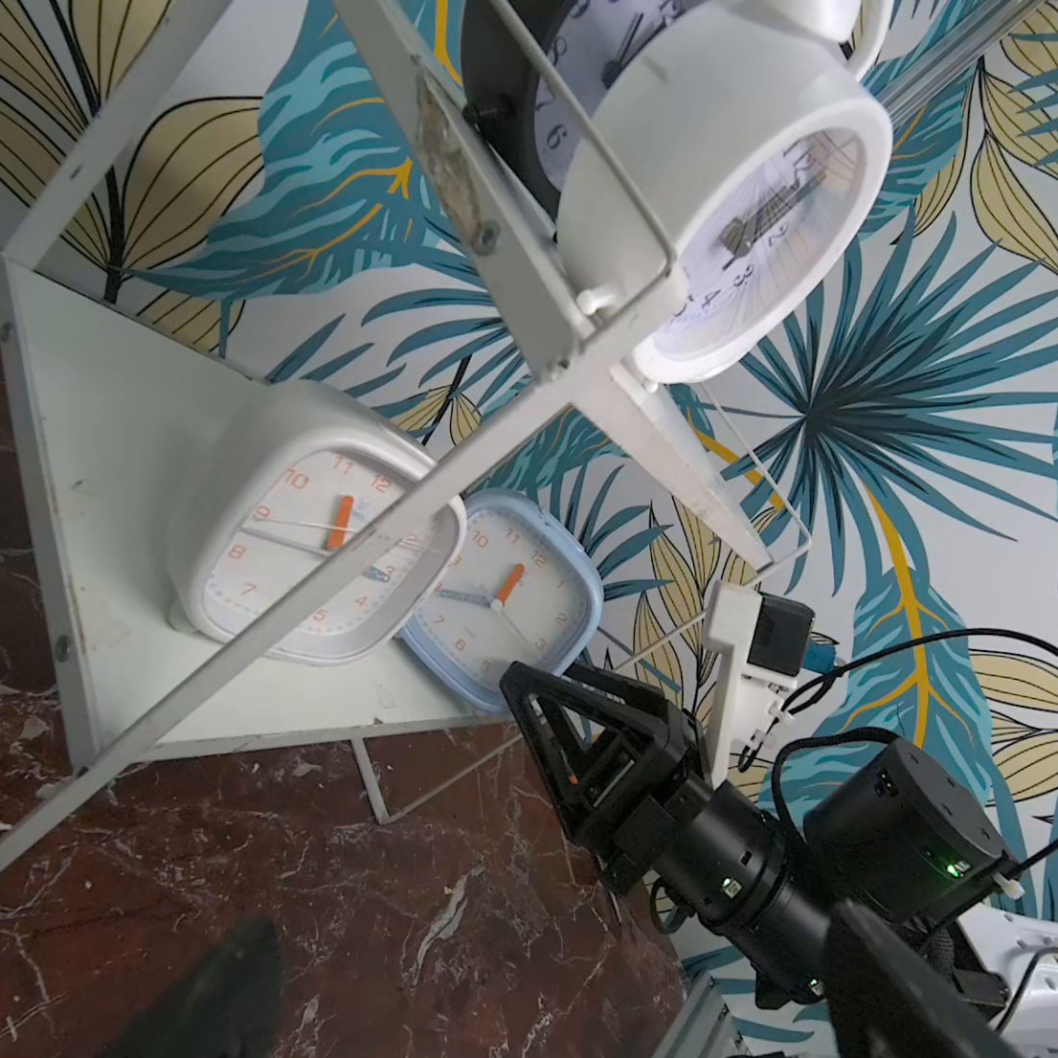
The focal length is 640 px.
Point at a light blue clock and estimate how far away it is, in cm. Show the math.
Pixel: (510, 608)
Opposite edges: (448, 685), (559, 523)
Size in the image = √((559 - 448)² + (685 - 523)²) = 196 px
Real size ≈ 10.0 cm
Depth = focal length · real size / size in the image = 640 · 10.0 / 196 = 32.7 cm
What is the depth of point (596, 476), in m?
0.95
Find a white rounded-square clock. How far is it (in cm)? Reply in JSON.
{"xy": [313, 464], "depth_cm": 21.5}
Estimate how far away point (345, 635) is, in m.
0.27
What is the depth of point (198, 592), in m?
0.21
